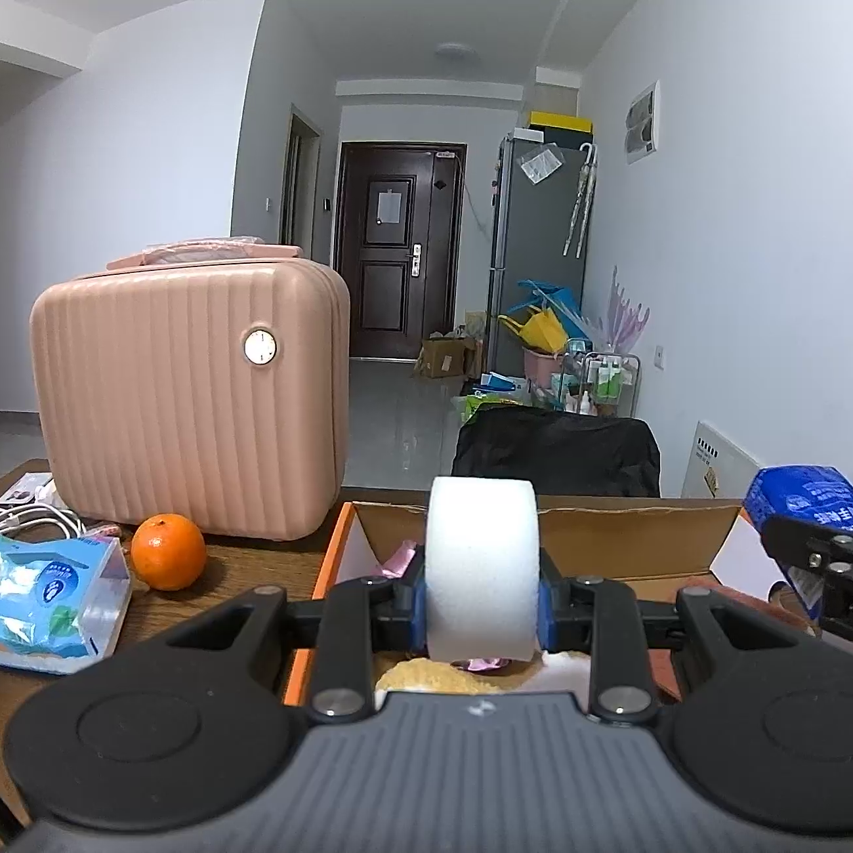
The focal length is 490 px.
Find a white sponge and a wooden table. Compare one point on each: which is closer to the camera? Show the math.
White sponge: pixel (482, 568), depth ≈ 12.1 cm
Wooden table: pixel (251, 565), depth ≈ 36.0 cm
Depths: 12.1 < 36.0
Answer: white sponge
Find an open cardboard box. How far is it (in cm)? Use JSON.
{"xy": [645, 539], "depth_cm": 37.4}
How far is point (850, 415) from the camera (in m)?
0.793
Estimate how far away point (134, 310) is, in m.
0.298
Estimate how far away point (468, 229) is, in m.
4.240
